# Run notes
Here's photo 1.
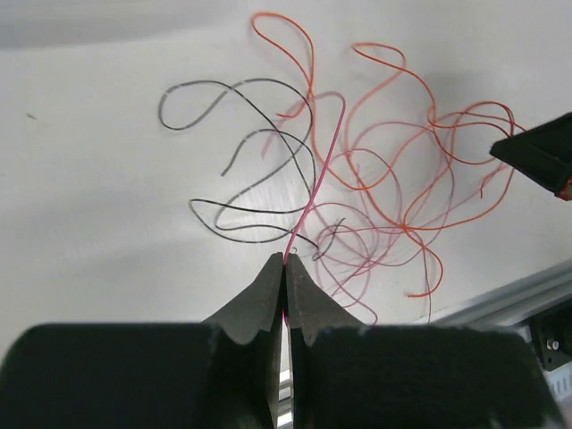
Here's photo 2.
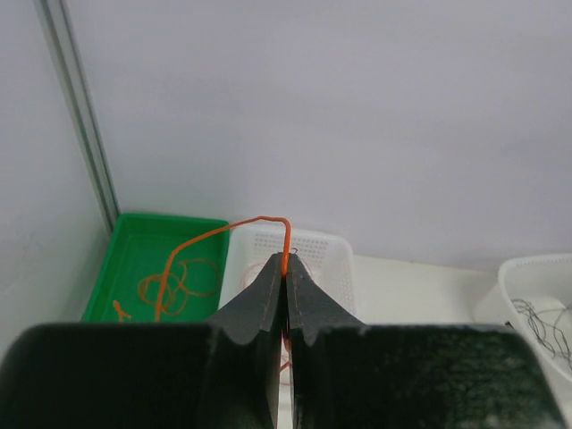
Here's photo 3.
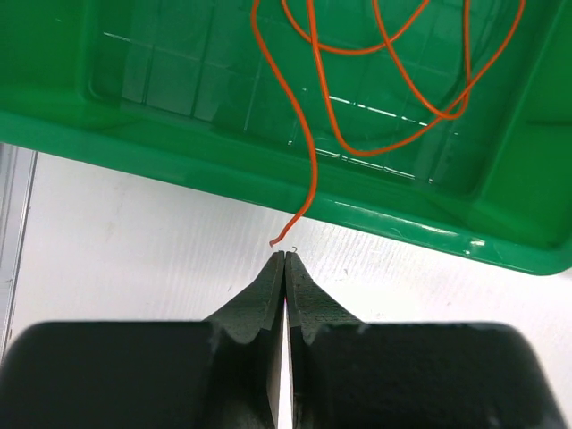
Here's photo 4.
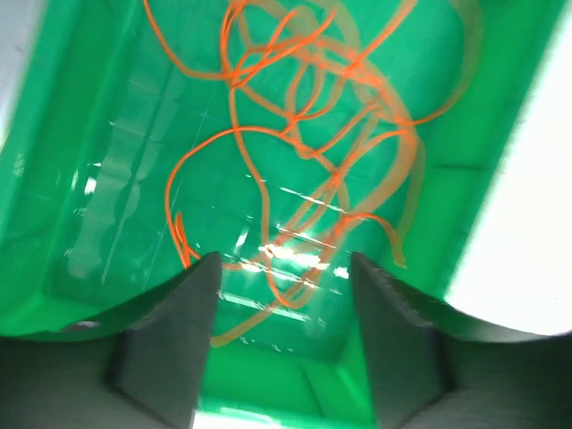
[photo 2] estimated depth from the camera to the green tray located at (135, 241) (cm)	80.9
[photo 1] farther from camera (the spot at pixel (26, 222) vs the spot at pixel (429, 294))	spot at pixel (429, 294)
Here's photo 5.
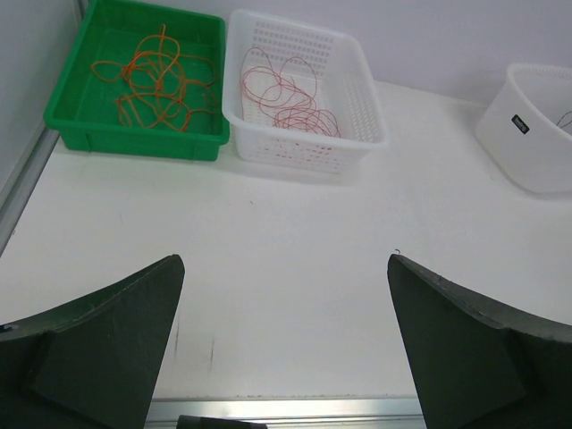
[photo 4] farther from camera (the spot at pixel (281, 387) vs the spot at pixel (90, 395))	spot at pixel (281, 387)
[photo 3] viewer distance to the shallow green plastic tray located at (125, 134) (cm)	13.3
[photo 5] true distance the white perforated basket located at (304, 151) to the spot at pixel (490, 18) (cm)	57.7
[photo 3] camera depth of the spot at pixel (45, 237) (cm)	19.7
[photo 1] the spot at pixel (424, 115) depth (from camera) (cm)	38.8
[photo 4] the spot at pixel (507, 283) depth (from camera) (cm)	29.9
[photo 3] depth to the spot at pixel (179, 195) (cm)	19.2
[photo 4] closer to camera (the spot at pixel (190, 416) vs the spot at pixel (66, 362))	spot at pixel (66, 362)
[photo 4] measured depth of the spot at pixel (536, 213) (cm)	29.5
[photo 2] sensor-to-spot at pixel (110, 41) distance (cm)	53.3
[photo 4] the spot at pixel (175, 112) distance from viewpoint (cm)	22.3
